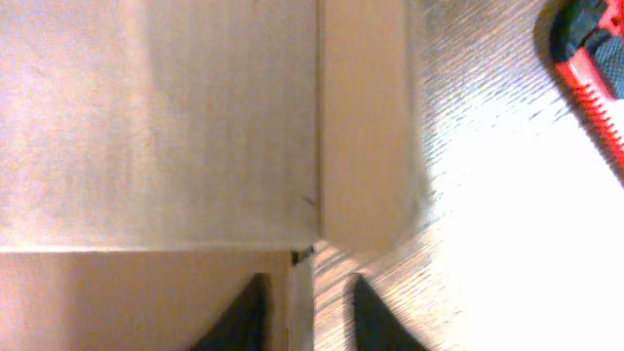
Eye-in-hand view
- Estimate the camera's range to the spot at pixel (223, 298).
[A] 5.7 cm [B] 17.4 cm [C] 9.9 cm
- [B]
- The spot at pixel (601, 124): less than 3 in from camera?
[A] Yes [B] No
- [B]
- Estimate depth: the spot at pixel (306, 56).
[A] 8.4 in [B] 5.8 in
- [B]
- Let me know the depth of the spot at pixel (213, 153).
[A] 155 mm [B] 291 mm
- [A]
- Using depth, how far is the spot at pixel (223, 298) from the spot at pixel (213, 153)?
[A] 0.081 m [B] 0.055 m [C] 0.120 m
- [A]
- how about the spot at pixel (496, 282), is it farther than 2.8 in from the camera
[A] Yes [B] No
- [A]
